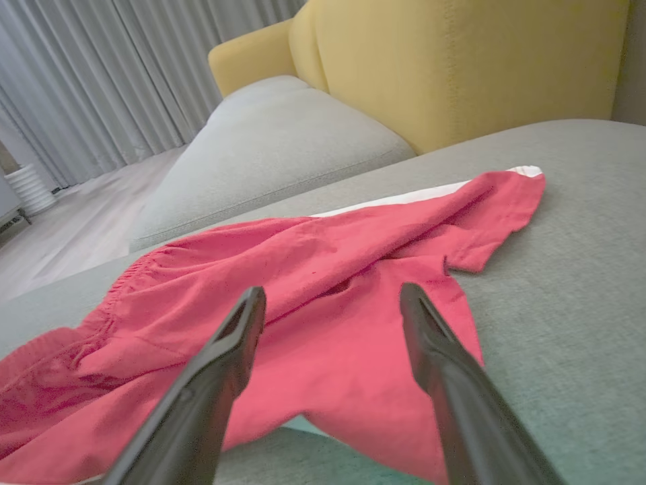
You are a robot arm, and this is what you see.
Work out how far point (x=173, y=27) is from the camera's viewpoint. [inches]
About 117.7 in.
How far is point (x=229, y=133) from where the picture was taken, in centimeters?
About 92.2 cm.
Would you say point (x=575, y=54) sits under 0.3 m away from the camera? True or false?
False.
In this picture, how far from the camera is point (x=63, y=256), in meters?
About 1.652 m.
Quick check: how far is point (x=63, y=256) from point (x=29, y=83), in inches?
About 91.6 in.
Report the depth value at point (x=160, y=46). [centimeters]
About 303.0 cm.
